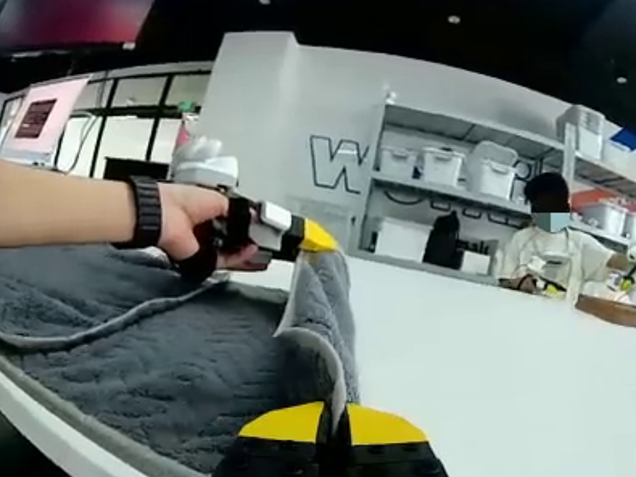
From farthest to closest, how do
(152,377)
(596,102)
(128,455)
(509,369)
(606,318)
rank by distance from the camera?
(596,102)
(606,318)
(509,369)
(152,377)
(128,455)

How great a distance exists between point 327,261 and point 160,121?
421.9cm

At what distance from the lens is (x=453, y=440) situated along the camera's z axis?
15.0cm

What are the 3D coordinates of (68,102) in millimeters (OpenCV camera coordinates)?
(-621, -344, 626)

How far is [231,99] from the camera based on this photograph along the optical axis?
9.384ft

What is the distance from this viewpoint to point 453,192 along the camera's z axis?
7.109ft

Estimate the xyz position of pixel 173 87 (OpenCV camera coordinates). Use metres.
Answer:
(-1.842, -1.922, 3.737)

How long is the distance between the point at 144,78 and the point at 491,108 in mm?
4222

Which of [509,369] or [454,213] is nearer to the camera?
[509,369]

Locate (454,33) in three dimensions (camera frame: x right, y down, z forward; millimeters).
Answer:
(1159, -1782, 2366)

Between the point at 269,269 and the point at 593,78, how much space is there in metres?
3.422

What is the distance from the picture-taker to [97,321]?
19.1 cm

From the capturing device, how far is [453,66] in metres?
2.804

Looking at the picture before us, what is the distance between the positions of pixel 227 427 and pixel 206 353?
0.079 m

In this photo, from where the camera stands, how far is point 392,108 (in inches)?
92.87

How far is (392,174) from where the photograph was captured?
92.40 inches

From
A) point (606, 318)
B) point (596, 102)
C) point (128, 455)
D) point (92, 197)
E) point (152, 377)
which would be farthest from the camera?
point (596, 102)

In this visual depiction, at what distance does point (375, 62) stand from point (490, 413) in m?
3.271

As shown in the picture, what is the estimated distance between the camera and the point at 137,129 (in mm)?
3809

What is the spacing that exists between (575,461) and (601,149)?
3.055m

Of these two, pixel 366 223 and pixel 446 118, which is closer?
pixel 446 118

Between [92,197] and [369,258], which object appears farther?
[369,258]

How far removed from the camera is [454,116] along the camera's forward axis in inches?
87.42
